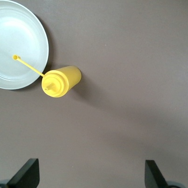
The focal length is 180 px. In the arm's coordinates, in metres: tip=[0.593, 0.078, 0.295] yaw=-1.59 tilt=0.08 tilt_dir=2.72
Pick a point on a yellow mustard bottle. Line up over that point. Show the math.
Yellow mustard bottle: pixel (61, 80)
Where the gripper would land: (103, 99)
Error right in the image ≈ -0.066 m
Error up in the image ≈ 0.061 m
Image right, in the arm's axes = (cos(yaw), sin(yaw)) = (cos(-1.59), sin(-1.59)) = (-0.019, -1.000)
Image up, in the arm's axes = (-sin(yaw), cos(yaw)) = (1.000, -0.019)
Move = error right × image right + error up × image up = -0.066 × (-0.019, -1.000) + 0.061 × (1.000, -0.019) = (0.062, 0.065) m
Goal = tip + move = (0.593, 0.078) + (0.062, 0.065) = (0.655, 0.143) m
Length of the move = √(0.062² + 0.065²) = 0.090 m
Lined up to begin with (within 0.02 m)? 0.090 ≥ 0.02, so no
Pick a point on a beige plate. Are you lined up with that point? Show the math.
Beige plate: pixel (3, 43)
Where the gripper would land: (103, 99)
Error right in the image ≈ -0.237 m
Error up in the image ≈ 0.138 m
Image right, in the arm's axes = (cos(yaw), sin(yaw)) = (cos(-1.59), sin(-1.59)) = (-0.019, -1.000)
Image up, in the arm's axes = (-sin(yaw), cos(yaw)) = (1.000, -0.019)
Move = error right × image right + error up × image up = -0.237 × (-0.019, -1.000) + 0.138 × (1.000, -0.019) = (0.143, 0.234) m
Goal = tip + move = (0.593, 0.078) + (0.143, 0.234) = (0.736, 0.312) m
Length of the move = √(0.143² + 0.234²) = 0.274 m
Lined up (within 0.02 m)? 0.274 ≥ 0.02, so no
